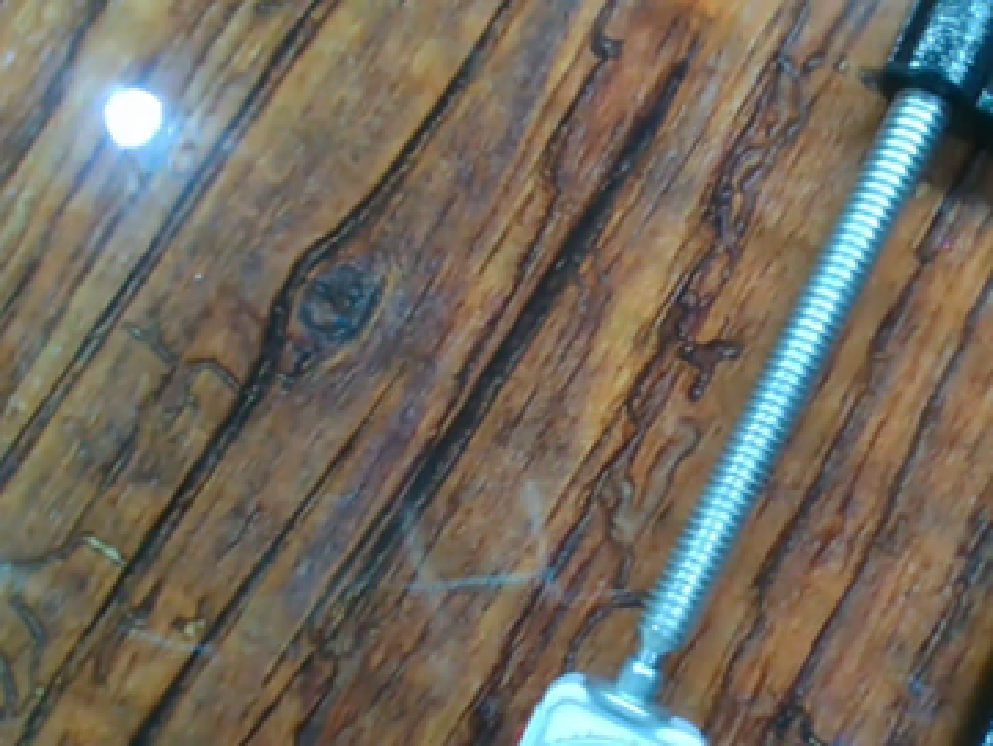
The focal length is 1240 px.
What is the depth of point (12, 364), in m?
0.342
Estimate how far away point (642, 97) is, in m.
0.342
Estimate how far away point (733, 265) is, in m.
0.340
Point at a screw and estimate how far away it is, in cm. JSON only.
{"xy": [914, 122], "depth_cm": 31.9}
